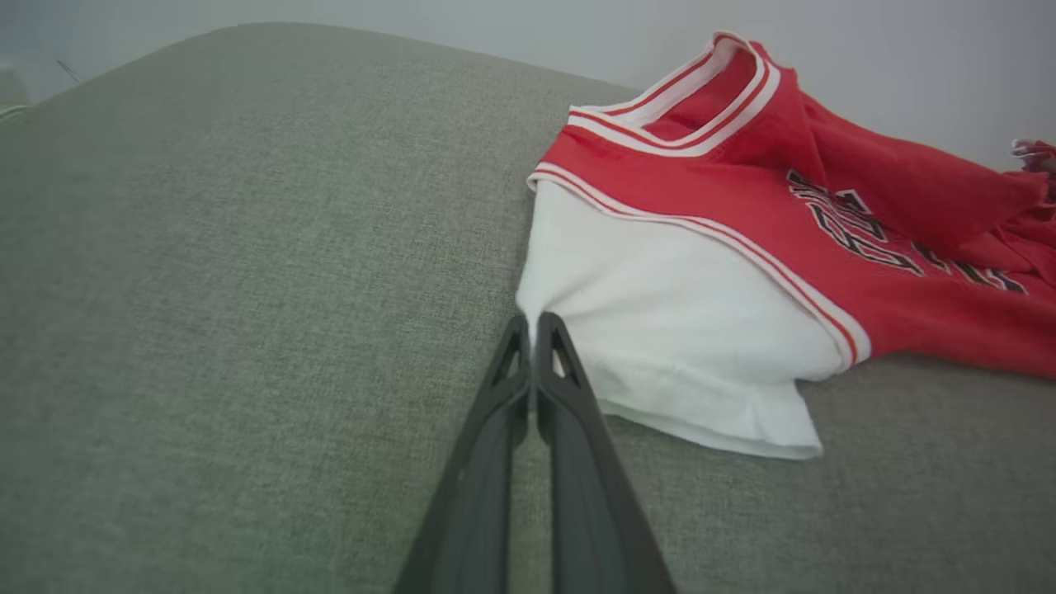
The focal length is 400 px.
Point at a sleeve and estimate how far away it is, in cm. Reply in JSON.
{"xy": [668, 329], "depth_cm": 14.0}
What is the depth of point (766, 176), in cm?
22.3
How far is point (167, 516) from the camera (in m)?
0.094
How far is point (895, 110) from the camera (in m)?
0.517
